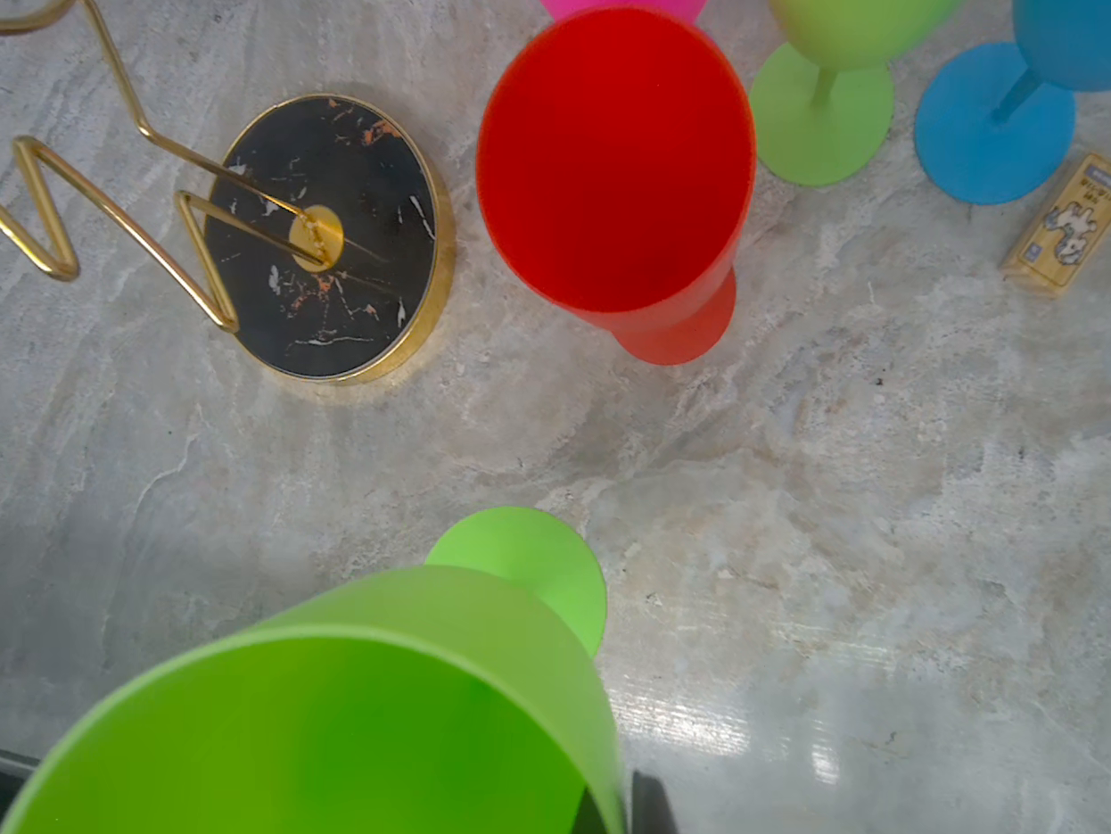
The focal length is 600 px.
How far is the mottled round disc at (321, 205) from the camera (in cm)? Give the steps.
Actual span ~ 15.9 cm
Edge pixels: (289, 101), (375, 375)
Span in pixels = sqrt((375 - 289)**2 + (375 - 101)**2) = 287 px
Distance = focal length * actual span / span in pixels = 600 * 15.9 / 287 = 33.2 cm
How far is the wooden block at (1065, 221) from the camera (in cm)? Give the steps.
Actual span ~ 3.0 cm
Edge pixels: (1044, 207), (1097, 244)
Span in pixels = sqrt((1097 - 1044)**2 + (244 - 207)**2) = 65 px
Distance = focal length * actual span / span in pixels = 600 * 3.0 / 65 = 27.7 cm
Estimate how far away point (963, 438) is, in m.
0.32
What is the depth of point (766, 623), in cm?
33.7
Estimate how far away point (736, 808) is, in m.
0.34
